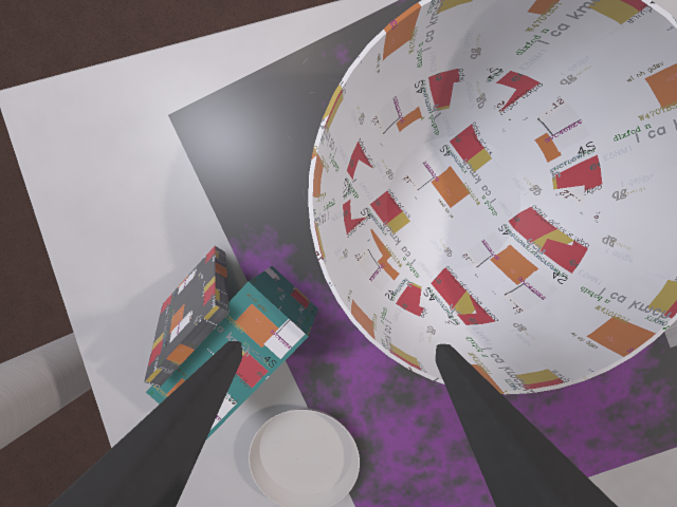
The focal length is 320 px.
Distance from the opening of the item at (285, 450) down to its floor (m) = 0.011
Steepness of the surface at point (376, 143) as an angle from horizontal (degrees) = 49
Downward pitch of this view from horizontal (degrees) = 82
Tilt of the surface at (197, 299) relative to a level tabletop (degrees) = 60
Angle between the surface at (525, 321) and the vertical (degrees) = 25
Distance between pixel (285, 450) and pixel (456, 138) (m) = 0.310
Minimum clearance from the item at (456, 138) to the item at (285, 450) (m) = 0.117
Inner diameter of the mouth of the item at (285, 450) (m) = 0.097
